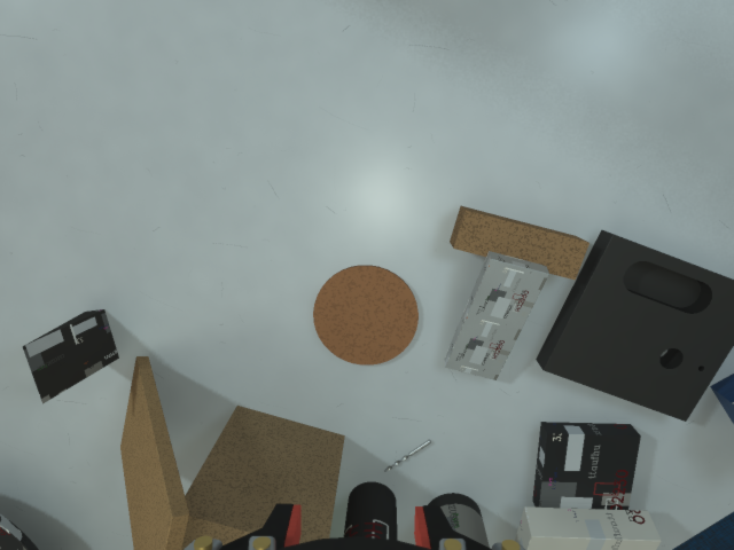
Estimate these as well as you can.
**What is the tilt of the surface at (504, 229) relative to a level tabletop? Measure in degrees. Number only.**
0

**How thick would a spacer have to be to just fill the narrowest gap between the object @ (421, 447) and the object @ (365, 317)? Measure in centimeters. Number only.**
9

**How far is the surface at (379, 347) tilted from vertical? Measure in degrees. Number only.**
90

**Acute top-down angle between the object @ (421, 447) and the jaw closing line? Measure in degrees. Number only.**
40

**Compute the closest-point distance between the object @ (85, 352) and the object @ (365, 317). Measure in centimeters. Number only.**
19

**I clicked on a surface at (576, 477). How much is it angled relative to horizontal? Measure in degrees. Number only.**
0

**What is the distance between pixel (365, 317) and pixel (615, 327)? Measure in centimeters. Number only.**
21

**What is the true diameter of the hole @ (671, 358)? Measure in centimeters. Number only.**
2

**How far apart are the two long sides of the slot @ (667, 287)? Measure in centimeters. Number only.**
3

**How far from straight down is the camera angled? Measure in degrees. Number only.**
16

